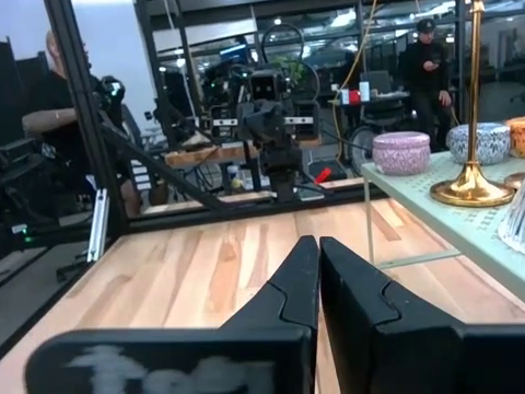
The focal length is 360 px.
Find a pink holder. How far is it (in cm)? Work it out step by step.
Location: (399, 148)
Endpoints: (373, 153), (430, 153)
Span in pixels = 430 - 373 = 57 px
True span ≈ 6.0 cm
Distance from the camera = focal length · true span / span in pixels = 360 · 6.0 / 57 = 37.9 cm
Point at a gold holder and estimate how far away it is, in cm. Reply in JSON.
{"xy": [470, 190], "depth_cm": 28.9}
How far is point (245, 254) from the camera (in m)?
0.590
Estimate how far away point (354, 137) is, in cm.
360.5
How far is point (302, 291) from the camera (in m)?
0.071
